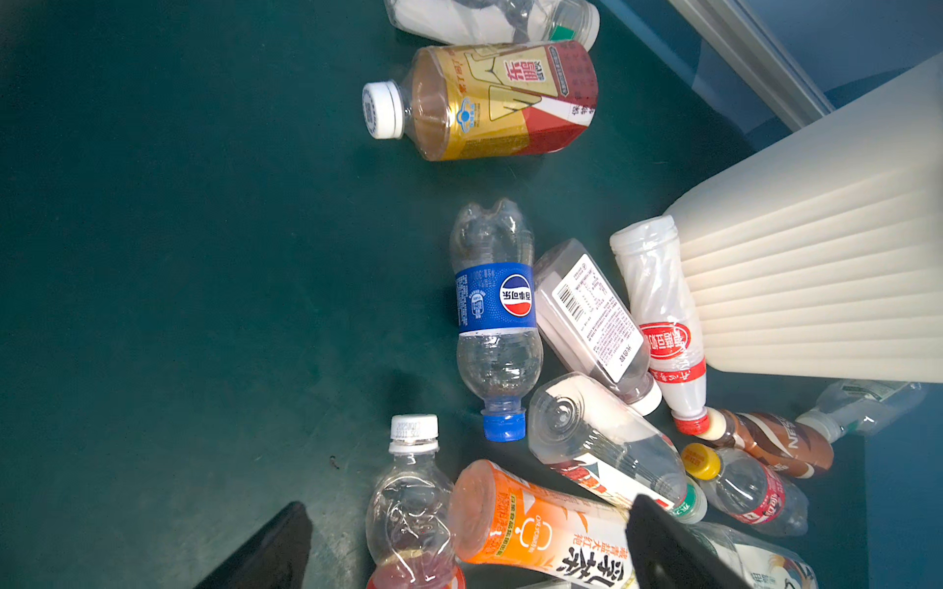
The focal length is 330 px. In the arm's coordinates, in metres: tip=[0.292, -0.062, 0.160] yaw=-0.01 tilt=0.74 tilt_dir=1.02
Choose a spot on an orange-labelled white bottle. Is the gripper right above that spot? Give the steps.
Orange-labelled white bottle: pixel (536, 530)
Spot straight below the gripper: (368, 432)
Offset right in the image ≈ 0.092 m
Offset up in the image ≈ -0.052 m
Image right, in the arm's axes = (cos(yaw), sin(yaw)) = (cos(-0.01), sin(-0.01)) = (1.000, -0.010)
Image up, in the arm's axes = (-sin(yaw), cos(yaw)) = (0.010, 1.000)
Move = offset right × image right + offset up × image up = 0.092 × (1.000, -0.010) + (-0.052) × (0.010, 1.000) = (0.091, -0.053) m
Goal = tip + move = (0.292, -0.062) + (0.091, -0.053) = (0.383, -0.115) m
Length of the move = √(0.091² + (-0.053)²) = 0.105 m
Lined up (within 0.02 m)? 0.105 ≥ 0.02, so no
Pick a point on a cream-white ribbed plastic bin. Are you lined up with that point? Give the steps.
Cream-white ribbed plastic bin: pixel (817, 255)
Spot straight below the gripper: (368, 432)
Offset right in the image ≈ 0.306 m
Offset up in the image ≈ 0.119 m
Image right, in the arm's axes = (cos(yaw), sin(yaw)) = (cos(-0.01), sin(-0.01)) = (1.000, -0.010)
Image up, in the arm's axes = (-sin(yaw), cos(yaw)) = (0.010, 1.000)
Move = offset right × image right + offset up × image up = 0.306 × (1.000, -0.010) + 0.119 × (0.010, 1.000) = (0.307, 0.116) m
Goal = tip + move = (0.292, -0.062) + (0.307, 0.116) = (0.599, 0.054) m
Length of the move = √(0.307² + 0.116²) = 0.328 m
Lined up (within 0.02 m)? 0.328 ≥ 0.02, so no
